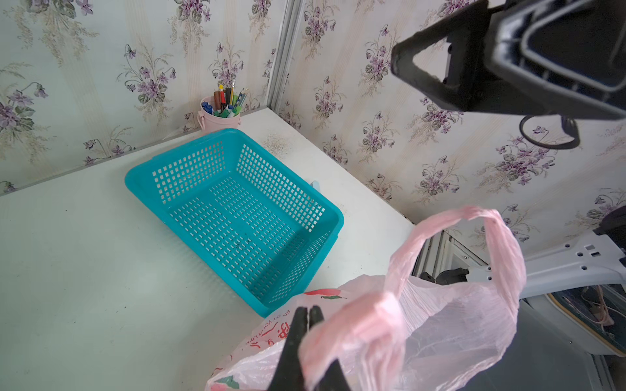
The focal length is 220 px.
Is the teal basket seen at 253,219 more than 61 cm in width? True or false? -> false
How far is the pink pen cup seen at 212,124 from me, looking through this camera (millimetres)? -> about 538 mm
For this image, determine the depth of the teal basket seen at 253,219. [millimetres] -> about 520 mm
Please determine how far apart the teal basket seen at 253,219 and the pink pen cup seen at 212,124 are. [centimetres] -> about 24.0 cm
